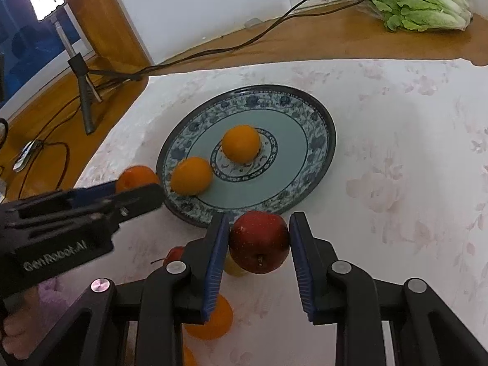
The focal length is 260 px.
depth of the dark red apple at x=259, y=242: 11 centimetres
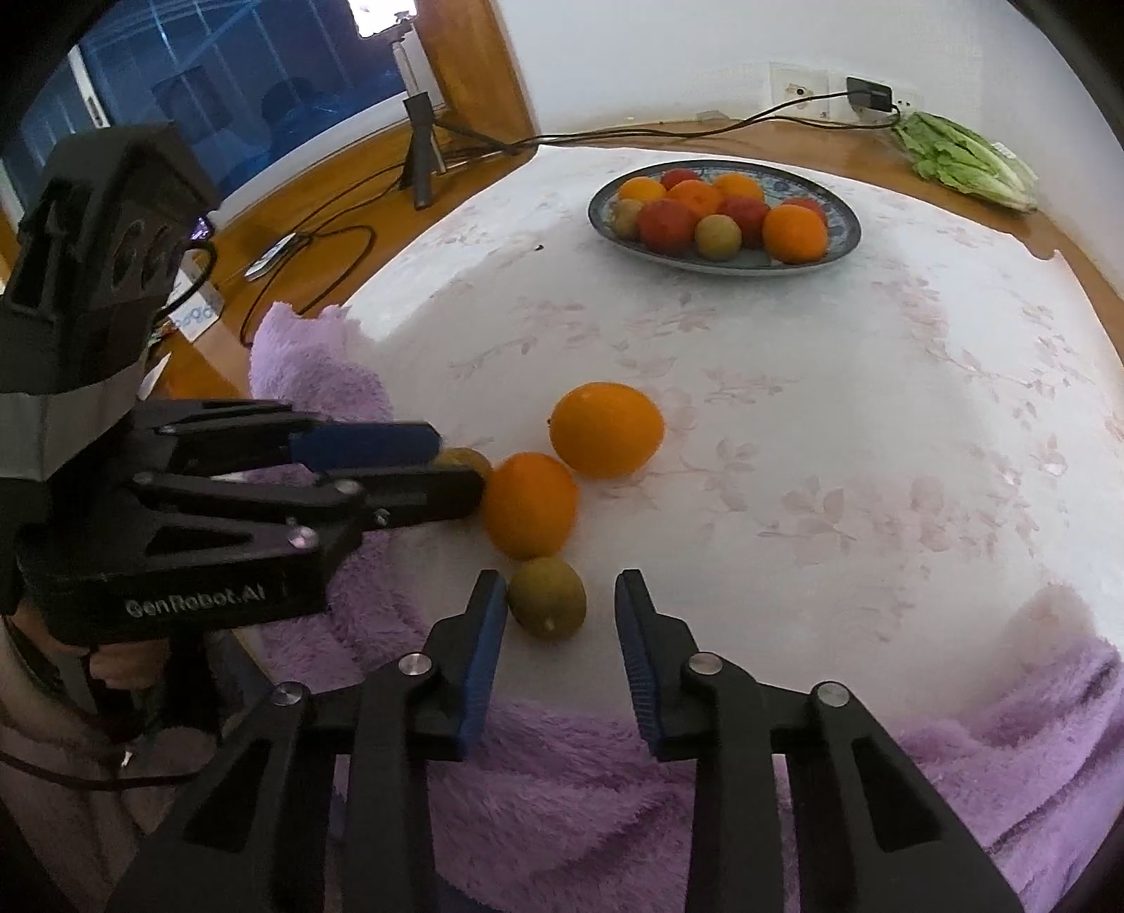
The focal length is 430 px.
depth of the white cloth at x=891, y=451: 13 centimetres
